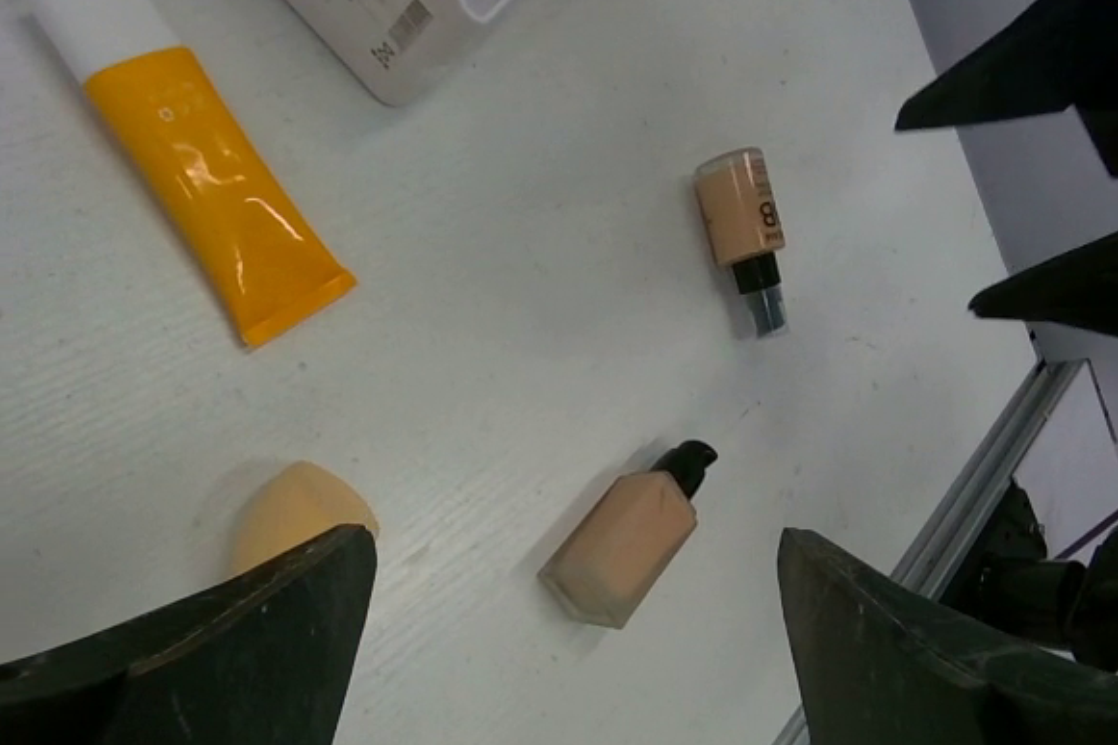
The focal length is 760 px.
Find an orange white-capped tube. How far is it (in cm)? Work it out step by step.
Pixel: (274, 274)
Opposite edges: (141, 171), (230, 114)
Span in pixels = √((230 − 141)² + (171 − 114)²) = 106 px
True span ≈ 3.4 cm
Distance = focal length × true span / span in pixels = 760 × 3.4 / 106 = 24.4 cm
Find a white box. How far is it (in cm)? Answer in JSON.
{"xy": [397, 39], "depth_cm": 26.2}
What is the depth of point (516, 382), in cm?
32.6
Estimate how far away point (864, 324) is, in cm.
49.0
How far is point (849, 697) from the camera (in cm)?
10.8
